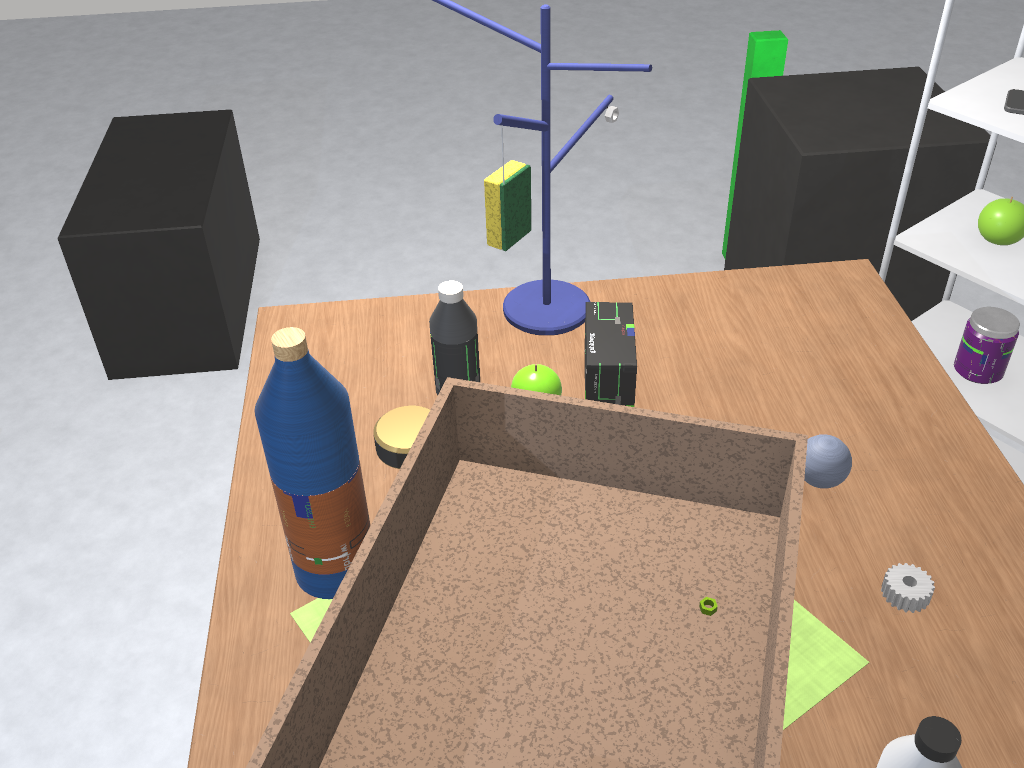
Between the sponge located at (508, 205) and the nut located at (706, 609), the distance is 0.55 m.
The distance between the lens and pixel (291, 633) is 1.04 m.
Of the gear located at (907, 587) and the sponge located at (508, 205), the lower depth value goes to the gear.
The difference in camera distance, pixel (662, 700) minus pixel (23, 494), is -1.45 m.
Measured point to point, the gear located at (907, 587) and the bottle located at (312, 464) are 0.61 m apart.
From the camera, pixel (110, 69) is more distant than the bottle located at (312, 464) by 3.45 m.
